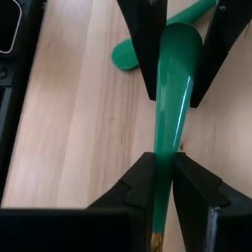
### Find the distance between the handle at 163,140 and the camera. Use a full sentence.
In this image, the depth of the handle at 163,140 is roughly 9.9 cm.

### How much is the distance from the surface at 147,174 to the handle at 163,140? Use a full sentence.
From the surface at 147,174 to the handle at 163,140 it is 2.4 cm.

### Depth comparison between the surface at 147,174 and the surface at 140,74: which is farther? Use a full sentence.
In this photo, of the surface at 147,174 and the surface at 140,74, the more distant one is the surface at 140,74.

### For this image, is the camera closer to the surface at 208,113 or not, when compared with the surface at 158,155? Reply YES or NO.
NO.

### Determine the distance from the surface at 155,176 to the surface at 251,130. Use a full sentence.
Measured in 3D, the distance from the surface at 155,176 to the surface at 251,130 is 6.1 cm.

